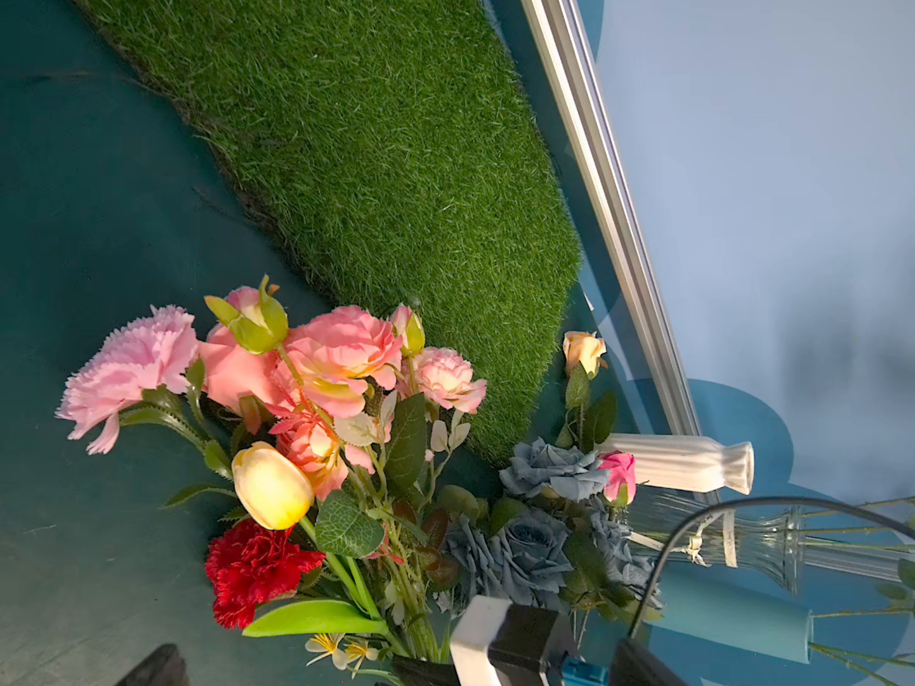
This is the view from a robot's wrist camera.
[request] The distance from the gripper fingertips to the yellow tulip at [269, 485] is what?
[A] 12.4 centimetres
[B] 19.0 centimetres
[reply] A
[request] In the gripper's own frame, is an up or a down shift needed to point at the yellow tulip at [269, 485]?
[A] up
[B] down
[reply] B
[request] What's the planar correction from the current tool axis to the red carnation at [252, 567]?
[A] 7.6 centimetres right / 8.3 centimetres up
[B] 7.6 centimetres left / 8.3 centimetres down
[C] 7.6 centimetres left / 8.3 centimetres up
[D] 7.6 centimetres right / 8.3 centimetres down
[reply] B
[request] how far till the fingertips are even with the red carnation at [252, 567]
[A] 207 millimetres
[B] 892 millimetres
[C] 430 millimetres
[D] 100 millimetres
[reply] D
